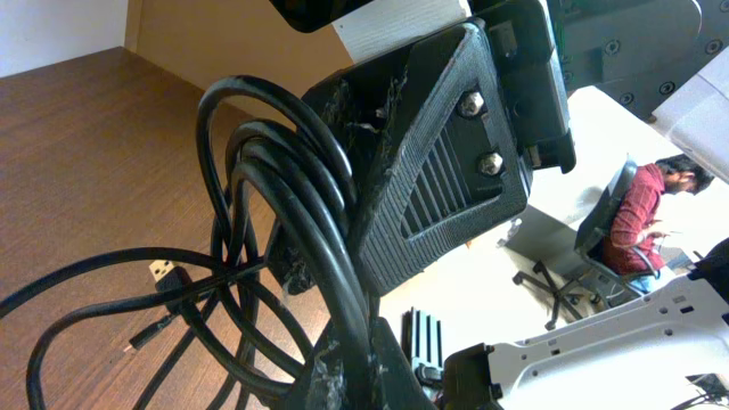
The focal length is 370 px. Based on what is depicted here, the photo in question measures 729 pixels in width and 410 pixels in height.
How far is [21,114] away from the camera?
0.538m

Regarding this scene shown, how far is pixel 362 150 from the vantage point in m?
0.137

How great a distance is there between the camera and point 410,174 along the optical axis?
0.094m

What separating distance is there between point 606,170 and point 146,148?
2.408 metres

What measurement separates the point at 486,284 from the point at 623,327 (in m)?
2.051

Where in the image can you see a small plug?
(165, 273)

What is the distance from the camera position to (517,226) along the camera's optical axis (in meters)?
2.570

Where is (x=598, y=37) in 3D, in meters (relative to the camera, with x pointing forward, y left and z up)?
(0.166, -0.105, 0.076)

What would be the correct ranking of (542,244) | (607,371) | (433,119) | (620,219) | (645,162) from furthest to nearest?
(542,244) → (645,162) → (620,219) → (607,371) → (433,119)

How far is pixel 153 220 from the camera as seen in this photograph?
513 millimetres

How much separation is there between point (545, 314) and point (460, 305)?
2.358 feet

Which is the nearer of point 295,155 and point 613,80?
point 295,155

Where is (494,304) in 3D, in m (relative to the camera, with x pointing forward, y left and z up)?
(2.137, -0.751, -0.574)

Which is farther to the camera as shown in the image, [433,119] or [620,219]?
[620,219]

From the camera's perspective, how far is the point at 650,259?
1894 millimetres

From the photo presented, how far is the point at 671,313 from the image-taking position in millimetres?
294

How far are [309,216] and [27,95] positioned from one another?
0.731 metres

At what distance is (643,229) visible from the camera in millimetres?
1815
